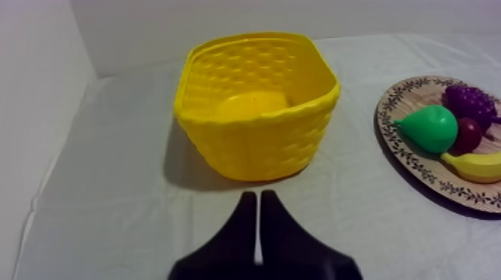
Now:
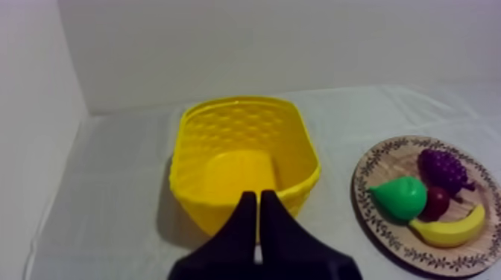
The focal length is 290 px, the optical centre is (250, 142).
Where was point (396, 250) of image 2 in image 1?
[431, 183]
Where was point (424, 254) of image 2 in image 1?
[461, 188]
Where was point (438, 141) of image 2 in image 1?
[460, 82]
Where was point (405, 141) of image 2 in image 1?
[427, 81]
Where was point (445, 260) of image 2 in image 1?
[484, 195]
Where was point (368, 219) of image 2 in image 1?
[397, 151]
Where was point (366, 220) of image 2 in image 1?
[394, 153]
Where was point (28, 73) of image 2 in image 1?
[30, 30]
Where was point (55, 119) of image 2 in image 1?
[60, 78]
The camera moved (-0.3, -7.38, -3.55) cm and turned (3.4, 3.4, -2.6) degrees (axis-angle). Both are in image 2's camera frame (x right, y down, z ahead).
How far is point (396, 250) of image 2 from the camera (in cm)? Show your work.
Match in image 1: (431, 183)
Lens distortion: too large to triangulate
Depth: about 35.4 cm
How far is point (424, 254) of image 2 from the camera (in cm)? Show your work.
Match in image 1: (461, 188)
Lens distortion: too large to triangulate
Depth: about 34.4 cm
